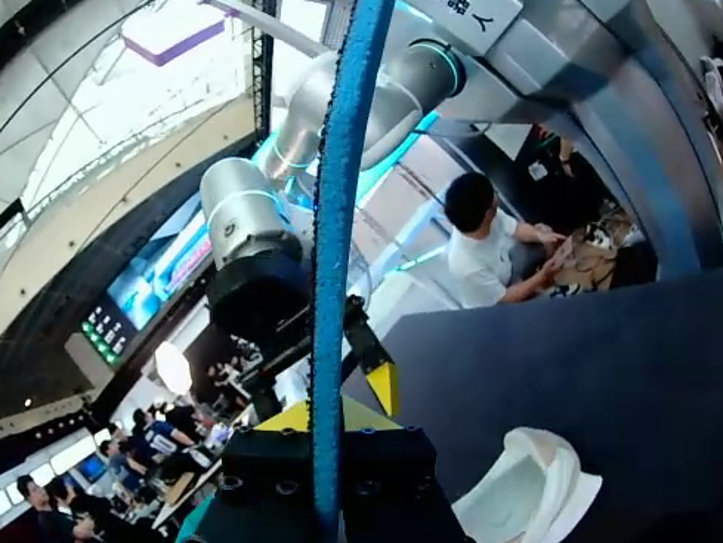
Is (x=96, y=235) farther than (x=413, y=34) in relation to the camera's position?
Yes

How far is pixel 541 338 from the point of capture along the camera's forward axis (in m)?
0.442

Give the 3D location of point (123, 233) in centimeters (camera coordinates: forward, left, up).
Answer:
(494.5, 476.0, 81.6)

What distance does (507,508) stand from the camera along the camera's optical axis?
20.2 centimetres

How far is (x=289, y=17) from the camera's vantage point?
7.843ft

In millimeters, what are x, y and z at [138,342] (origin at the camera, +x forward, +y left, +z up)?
(5397, 4797, -1542)

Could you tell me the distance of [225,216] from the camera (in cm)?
31.7

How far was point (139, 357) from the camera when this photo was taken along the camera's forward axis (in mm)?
5362

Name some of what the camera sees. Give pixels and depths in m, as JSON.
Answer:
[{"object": "insole", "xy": [342, 197], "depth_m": 0.060}, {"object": "shoe", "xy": [527, 488], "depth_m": 0.198}]

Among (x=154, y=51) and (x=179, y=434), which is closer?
(x=154, y=51)

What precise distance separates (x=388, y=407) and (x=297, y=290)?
116mm

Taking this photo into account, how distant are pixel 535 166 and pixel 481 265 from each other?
0.984 metres

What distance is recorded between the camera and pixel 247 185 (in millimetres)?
344

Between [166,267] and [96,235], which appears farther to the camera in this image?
[166,267]

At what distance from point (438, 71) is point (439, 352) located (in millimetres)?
588

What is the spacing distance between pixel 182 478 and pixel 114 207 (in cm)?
517.8

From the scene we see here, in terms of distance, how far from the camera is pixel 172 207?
5.832 metres

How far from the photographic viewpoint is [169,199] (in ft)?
18.280
